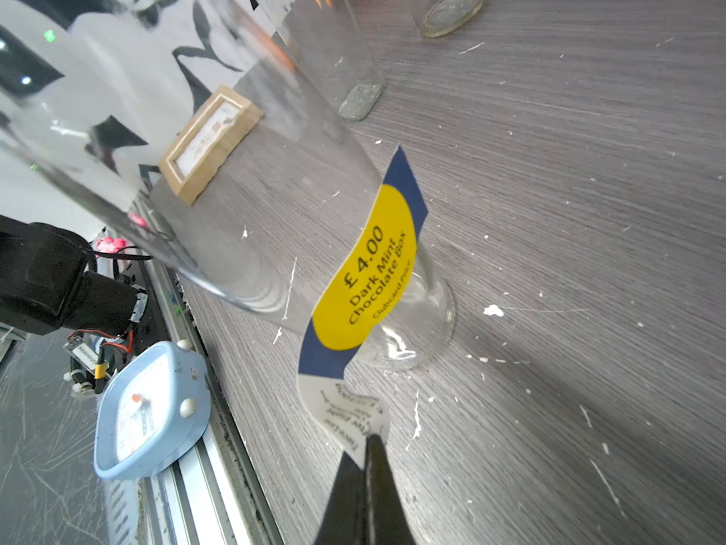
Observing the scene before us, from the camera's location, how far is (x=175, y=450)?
245mm

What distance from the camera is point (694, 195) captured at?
0.516 feet

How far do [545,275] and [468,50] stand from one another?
224 mm

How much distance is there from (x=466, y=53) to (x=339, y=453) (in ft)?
1.089

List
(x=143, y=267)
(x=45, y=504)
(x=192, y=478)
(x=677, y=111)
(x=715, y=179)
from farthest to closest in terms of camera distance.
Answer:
(x=143, y=267) → (x=45, y=504) → (x=192, y=478) → (x=677, y=111) → (x=715, y=179)

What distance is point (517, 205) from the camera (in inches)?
7.98

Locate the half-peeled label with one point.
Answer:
[368, 278]

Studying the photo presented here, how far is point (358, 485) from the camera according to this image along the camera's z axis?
7.2cm

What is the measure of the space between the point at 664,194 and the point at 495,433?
152mm

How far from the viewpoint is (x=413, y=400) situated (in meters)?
0.187

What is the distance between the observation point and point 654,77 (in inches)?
7.52

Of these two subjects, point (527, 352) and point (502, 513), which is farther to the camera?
point (527, 352)

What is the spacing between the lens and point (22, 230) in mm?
288

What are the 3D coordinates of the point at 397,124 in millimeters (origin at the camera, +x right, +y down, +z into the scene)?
(33, -133, 294)

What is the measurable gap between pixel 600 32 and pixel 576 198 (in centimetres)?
13.4

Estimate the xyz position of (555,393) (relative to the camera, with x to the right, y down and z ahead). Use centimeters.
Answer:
(9.8, 5.8, 15.4)

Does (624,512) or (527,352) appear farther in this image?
(527,352)

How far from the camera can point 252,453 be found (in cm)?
23.0
